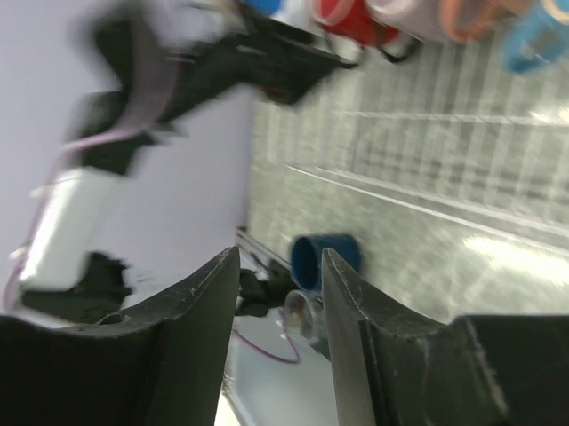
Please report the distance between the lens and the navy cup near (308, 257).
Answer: approx. 58.5cm
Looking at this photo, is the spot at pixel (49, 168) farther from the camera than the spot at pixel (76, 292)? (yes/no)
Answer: yes
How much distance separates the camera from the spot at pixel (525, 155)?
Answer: approx. 34.2cm
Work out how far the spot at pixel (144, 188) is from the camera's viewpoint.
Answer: approx. 81.3cm
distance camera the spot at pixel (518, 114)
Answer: approx. 34.5cm
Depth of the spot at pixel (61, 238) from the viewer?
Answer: approx. 39.1cm
